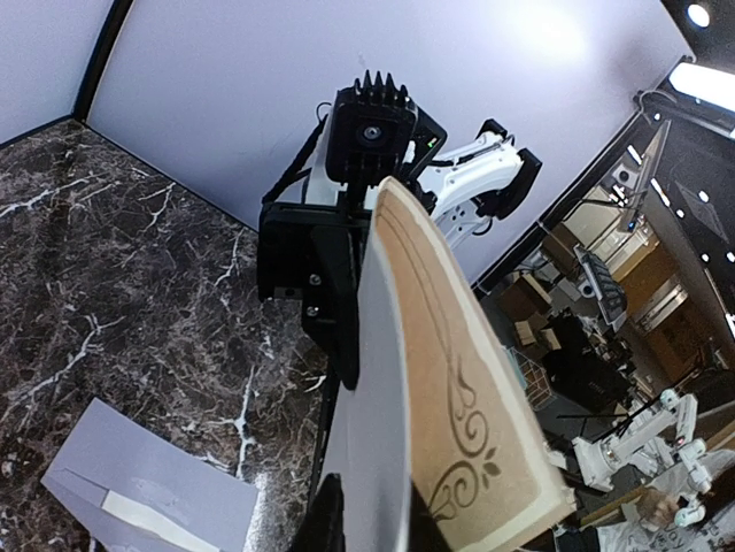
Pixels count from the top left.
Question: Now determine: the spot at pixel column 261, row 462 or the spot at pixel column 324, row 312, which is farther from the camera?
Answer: the spot at pixel column 261, row 462

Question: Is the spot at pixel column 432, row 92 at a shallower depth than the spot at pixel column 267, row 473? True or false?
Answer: false

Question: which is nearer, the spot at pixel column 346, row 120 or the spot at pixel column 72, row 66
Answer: the spot at pixel column 346, row 120

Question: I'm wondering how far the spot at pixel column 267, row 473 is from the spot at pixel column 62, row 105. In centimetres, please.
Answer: 82.5 centimeters

